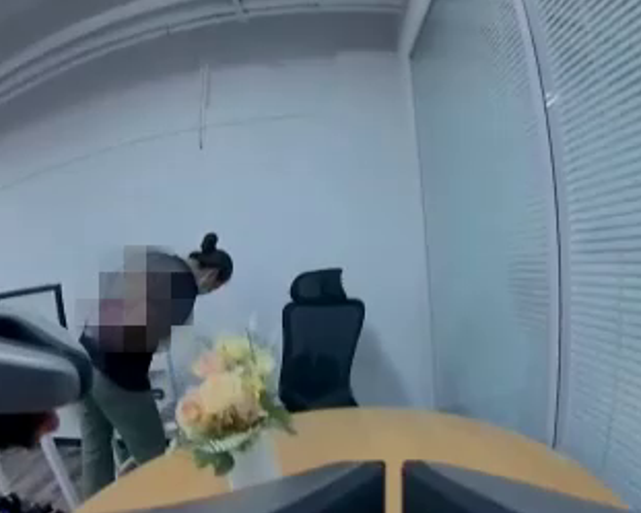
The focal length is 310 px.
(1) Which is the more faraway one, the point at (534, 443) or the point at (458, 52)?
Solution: the point at (458, 52)
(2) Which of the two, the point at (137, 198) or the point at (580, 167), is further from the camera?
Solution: the point at (137, 198)
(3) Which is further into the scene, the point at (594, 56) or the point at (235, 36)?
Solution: the point at (235, 36)
